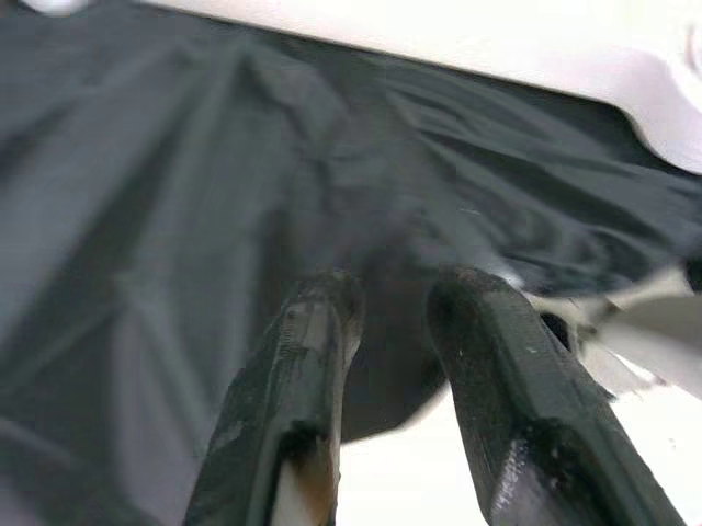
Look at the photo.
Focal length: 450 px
depth reading for point [554, 361]	6.2cm
range to point [509, 306]	7.2cm
point [292, 317] camera range	7.0cm
camera depth of point [253, 392]	6.0cm
point [532, 315] camera distance	7.1cm
point [474, 305] distance from lens	7.4cm
spatial distance point [497, 401] to point [509, 306]	1.7cm
viewer distance to point [497, 401]	6.2cm
